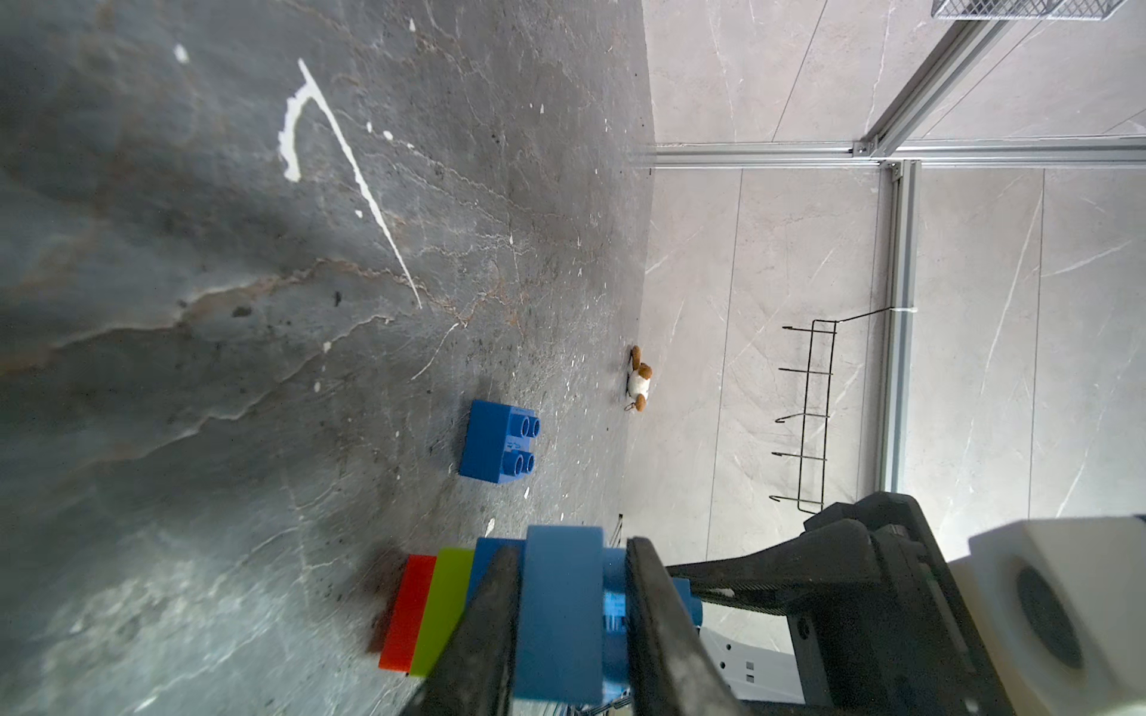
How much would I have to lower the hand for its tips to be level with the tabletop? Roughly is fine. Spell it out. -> seven centimetres
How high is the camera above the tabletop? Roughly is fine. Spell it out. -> nine centimetres
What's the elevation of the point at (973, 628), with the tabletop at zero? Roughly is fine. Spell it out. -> nineteen centimetres
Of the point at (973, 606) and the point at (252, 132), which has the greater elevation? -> the point at (973, 606)
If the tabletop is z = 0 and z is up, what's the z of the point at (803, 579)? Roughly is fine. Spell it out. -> fourteen centimetres
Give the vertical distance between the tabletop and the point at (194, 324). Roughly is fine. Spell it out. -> zero centimetres
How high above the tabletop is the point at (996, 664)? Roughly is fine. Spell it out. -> nineteen centimetres
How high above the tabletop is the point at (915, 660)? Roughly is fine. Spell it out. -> seventeen centimetres
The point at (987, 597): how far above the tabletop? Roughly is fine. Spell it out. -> nineteen centimetres
